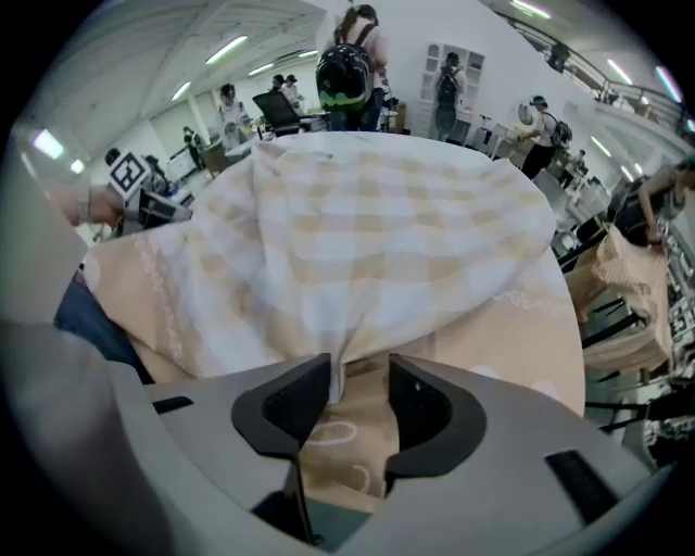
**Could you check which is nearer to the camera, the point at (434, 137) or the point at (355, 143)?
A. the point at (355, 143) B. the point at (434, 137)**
A. the point at (355, 143)

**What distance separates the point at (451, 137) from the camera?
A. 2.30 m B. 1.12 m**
A. 2.30 m

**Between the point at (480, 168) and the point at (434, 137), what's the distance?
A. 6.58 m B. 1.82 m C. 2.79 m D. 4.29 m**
C. 2.79 m

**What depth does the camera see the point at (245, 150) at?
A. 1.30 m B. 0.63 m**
A. 1.30 m

